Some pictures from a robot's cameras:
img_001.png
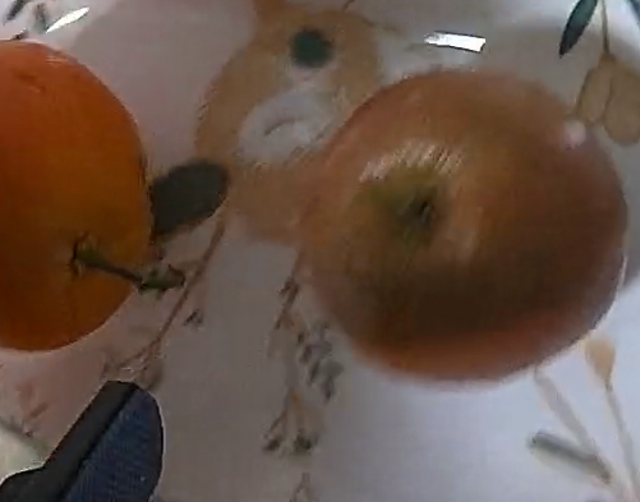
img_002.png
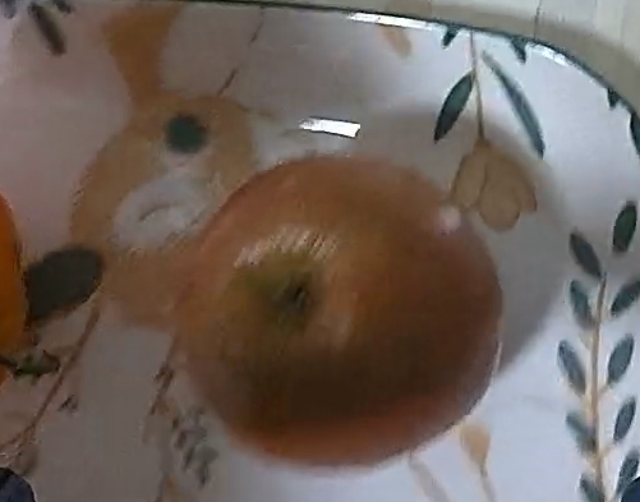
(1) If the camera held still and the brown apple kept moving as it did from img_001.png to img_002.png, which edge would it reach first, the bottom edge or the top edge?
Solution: the bottom edge
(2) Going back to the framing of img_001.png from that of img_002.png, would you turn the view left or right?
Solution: left
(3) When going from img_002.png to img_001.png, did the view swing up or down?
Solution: down
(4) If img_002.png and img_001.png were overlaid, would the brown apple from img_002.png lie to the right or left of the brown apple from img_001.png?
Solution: left
